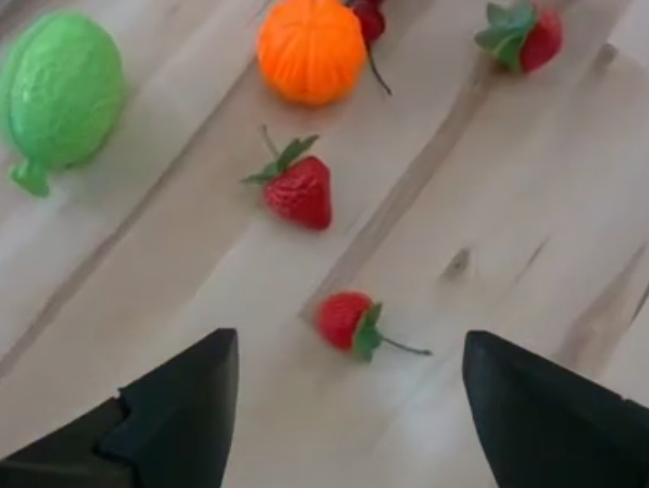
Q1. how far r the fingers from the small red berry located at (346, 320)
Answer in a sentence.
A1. The gap between the jaw tips and the small red berry located at (346, 320) is about 128 mm.

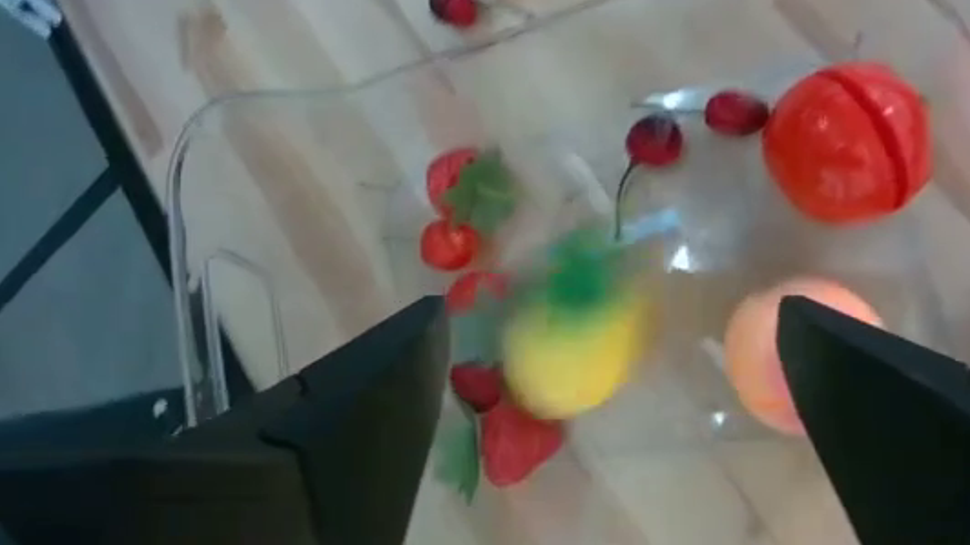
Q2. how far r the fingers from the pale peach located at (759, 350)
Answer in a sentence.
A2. The gap between the jaw tips and the pale peach located at (759, 350) is about 103 mm.

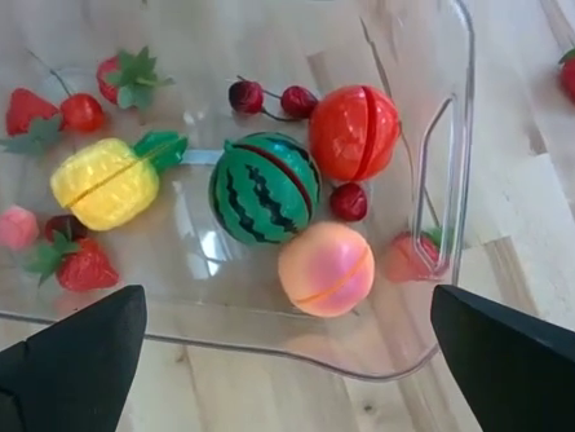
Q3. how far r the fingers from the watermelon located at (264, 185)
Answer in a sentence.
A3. The gap between the jaw tips and the watermelon located at (264, 185) is about 114 mm.

